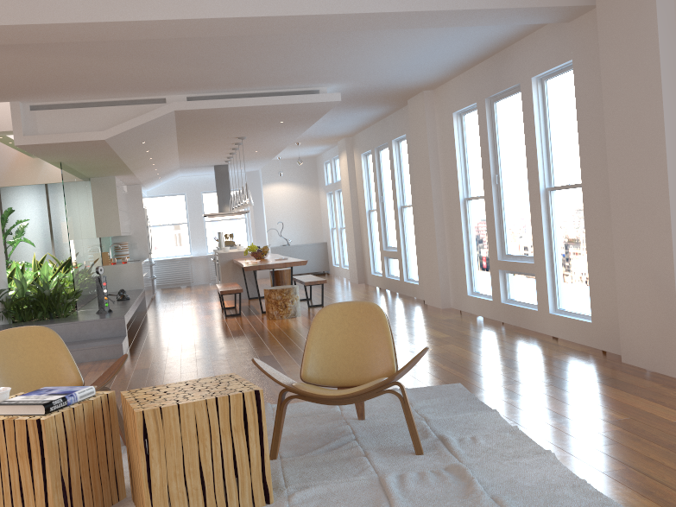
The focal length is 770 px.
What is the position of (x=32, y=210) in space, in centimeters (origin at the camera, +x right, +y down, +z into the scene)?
(-517, -73, 1306)

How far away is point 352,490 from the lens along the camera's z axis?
3.46 meters

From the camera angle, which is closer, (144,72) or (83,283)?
(144,72)

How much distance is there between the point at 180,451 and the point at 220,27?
3196 millimetres

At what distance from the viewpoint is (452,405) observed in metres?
4.78

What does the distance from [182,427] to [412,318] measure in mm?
5918

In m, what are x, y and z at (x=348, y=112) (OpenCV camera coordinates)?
(0.15, -1.98, 10.78)

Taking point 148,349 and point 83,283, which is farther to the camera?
point 83,283

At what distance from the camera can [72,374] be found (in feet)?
15.6

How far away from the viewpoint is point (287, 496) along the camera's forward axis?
3.44 metres

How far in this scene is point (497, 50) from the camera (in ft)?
24.2

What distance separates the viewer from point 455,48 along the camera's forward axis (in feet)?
23.3

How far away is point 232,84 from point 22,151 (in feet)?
18.1

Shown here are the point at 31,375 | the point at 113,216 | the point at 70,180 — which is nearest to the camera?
the point at 31,375

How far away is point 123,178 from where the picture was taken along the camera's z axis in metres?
13.3

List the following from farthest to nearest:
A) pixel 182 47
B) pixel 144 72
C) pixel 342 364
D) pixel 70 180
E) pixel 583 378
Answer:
pixel 70 180, pixel 144 72, pixel 182 47, pixel 583 378, pixel 342 364

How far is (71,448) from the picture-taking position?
3312 mm

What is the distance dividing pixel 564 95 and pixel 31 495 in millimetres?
5179

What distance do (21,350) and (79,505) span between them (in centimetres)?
171

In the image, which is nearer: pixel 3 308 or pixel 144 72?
pixel 144 72

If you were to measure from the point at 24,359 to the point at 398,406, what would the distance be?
2333 mm

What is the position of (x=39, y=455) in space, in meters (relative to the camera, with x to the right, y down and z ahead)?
(-1.24, 0.84, 3.19)

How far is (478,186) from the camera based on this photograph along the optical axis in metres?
8.60
